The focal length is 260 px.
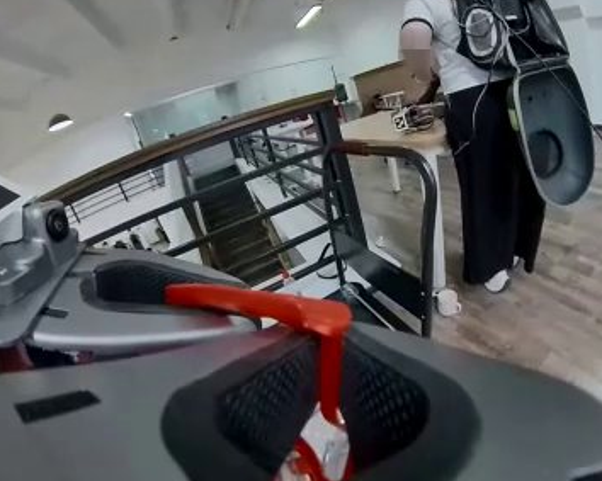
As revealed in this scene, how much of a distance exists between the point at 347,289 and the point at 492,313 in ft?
2.122

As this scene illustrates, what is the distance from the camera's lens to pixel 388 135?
1061 millimetres

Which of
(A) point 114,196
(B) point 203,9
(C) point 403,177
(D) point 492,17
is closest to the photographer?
(D) point 492,17

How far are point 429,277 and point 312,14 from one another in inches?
235.44

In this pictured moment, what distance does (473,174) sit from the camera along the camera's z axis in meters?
0.810

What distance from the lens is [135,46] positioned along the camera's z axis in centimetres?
436.3

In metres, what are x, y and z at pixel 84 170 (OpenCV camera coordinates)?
(-5.602, -1.577, 5.405)

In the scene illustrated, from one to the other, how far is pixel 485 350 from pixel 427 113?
99.7 centimetres

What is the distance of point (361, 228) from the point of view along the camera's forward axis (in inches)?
48.69

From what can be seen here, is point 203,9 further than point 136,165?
Yes

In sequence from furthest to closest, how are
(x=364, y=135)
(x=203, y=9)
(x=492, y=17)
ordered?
1. (x=203, y=9)
2. (x=364, y=135)
3. (x=492, y=17)

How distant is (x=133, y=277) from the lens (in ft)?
0.468

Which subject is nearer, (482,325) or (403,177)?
(482,325)

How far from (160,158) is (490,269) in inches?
55.44

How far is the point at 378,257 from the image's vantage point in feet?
2.317

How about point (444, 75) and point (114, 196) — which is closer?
point (444, 75)

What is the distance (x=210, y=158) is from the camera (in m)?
6.534

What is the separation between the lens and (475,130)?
72.5 cm

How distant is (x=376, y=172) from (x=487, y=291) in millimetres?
2182

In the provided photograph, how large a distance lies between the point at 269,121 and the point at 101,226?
23.034ft

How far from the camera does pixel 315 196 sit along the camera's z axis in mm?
1108

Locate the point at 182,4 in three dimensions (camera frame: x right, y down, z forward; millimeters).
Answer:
(-2392, -4388, 3464)

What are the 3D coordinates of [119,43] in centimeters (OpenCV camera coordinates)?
(-427.7, -428.5, 417.6)
